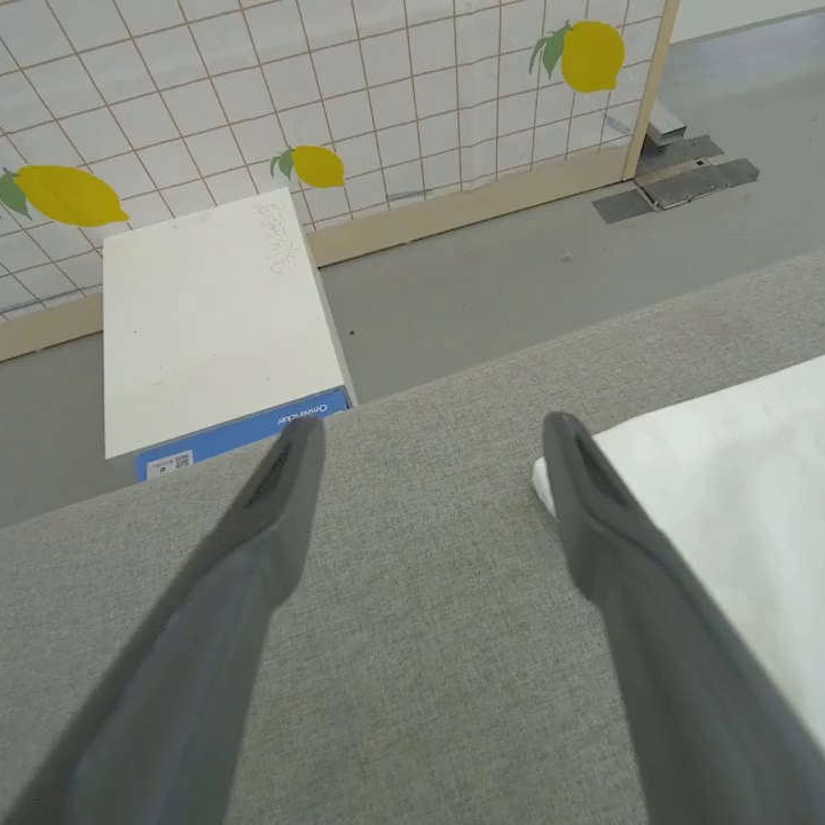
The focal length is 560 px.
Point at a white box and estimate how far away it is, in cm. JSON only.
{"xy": [226, 364], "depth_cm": 53.5}
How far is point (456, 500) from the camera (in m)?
0.210
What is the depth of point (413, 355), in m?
0.704
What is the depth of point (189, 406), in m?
0.515
